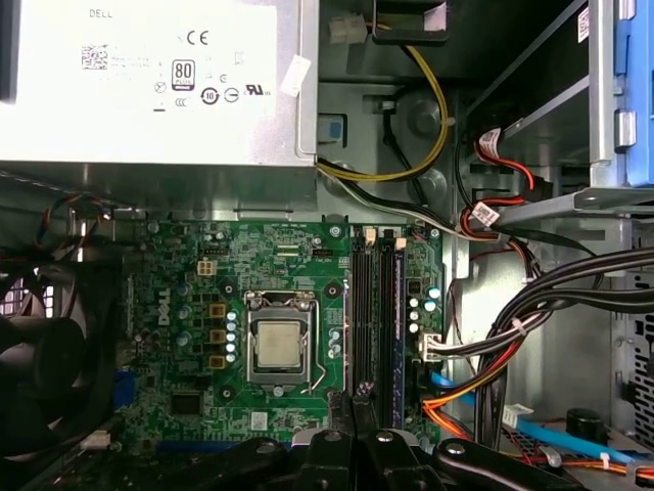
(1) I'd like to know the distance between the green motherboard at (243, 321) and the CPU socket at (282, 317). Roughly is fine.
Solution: 1 inch
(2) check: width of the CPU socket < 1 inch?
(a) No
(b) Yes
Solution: (a) No
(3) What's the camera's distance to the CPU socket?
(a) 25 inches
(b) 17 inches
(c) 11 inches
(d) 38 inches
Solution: (c) 11 inches
